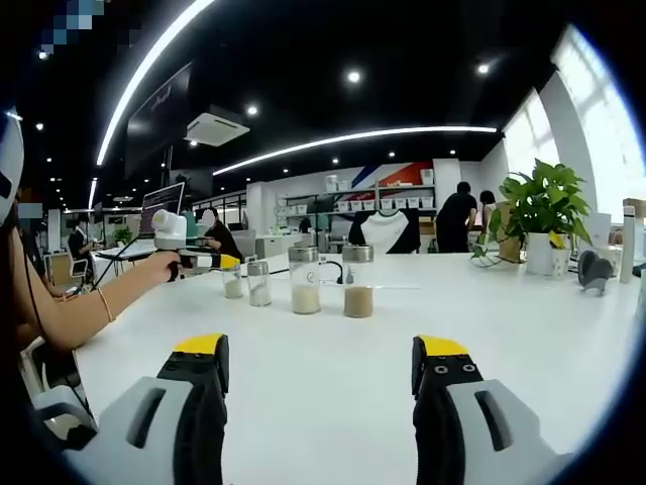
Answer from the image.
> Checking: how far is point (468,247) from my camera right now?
Roughly 206 cm
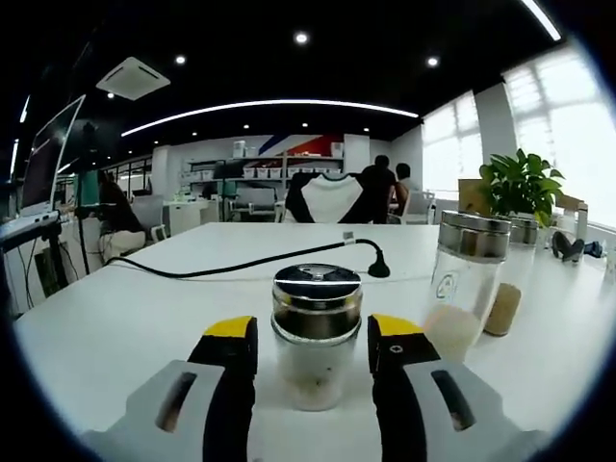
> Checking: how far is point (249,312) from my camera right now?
Roughly 21 cm
